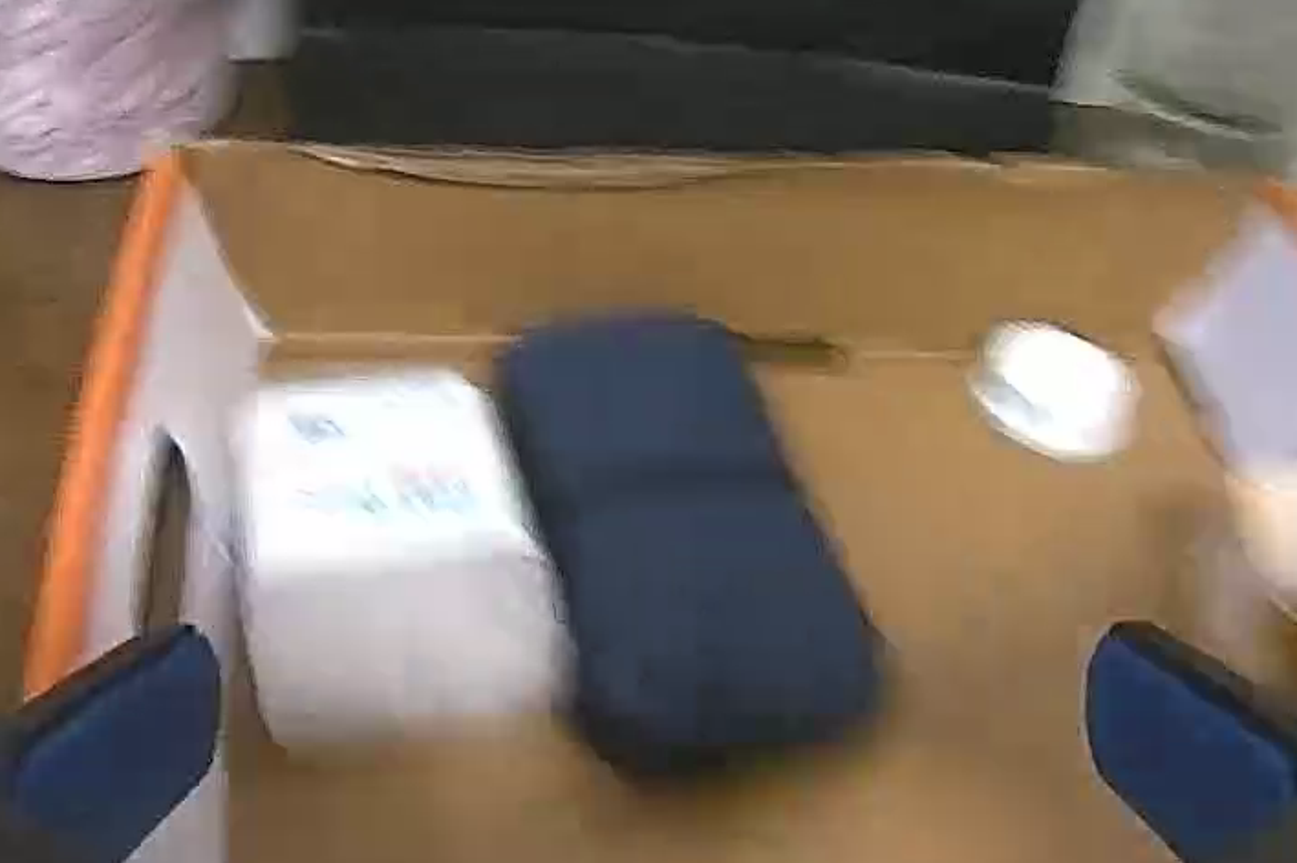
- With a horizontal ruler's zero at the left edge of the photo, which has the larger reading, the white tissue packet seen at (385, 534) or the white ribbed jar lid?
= the white ribbed jar lid
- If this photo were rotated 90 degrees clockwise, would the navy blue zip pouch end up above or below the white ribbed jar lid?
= above
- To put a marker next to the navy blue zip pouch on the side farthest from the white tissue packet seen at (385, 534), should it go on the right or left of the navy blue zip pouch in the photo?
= right
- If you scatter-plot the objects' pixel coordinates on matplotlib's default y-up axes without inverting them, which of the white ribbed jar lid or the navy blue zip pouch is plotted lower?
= the white ribbed jar lid
